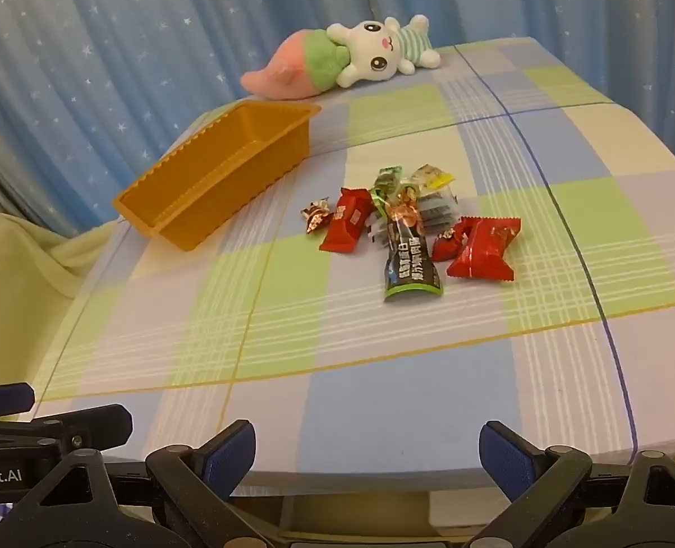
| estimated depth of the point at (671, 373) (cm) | 20.4 |
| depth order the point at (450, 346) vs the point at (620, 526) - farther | point at (450, 346) |
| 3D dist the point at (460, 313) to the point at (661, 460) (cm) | 23.6 |
